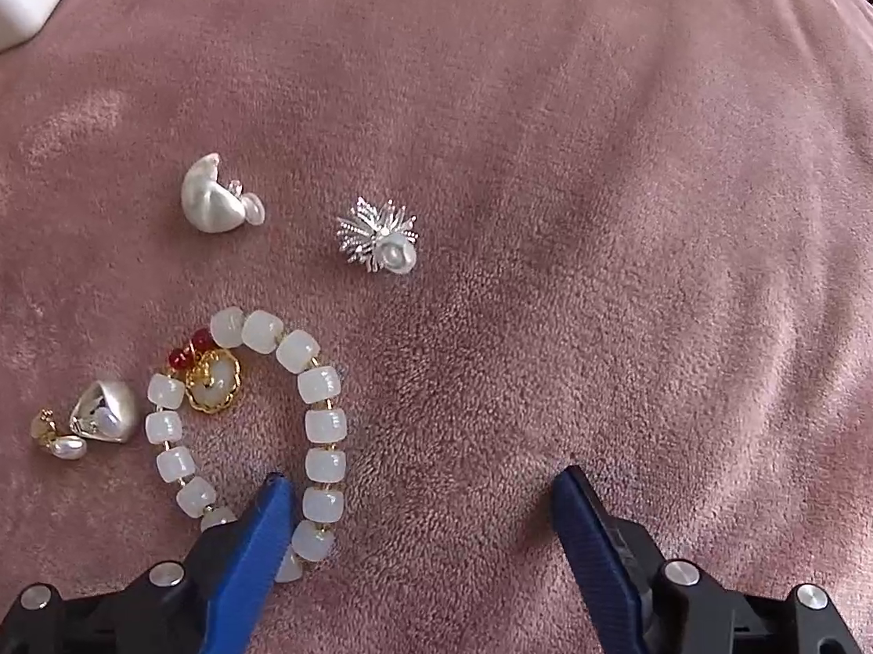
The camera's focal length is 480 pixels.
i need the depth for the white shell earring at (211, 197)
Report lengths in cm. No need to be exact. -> The white shell earring at (211, 197) sits about 12 centimetres away.
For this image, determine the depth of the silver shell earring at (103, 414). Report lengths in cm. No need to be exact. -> I'd estimate 11 centimetres.
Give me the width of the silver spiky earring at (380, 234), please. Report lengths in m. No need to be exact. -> That'd be about 0.02 metres.
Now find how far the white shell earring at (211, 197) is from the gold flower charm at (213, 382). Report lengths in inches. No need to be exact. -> Close to 2 inches.
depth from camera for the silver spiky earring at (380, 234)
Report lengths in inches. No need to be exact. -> The depth is 5 inches.
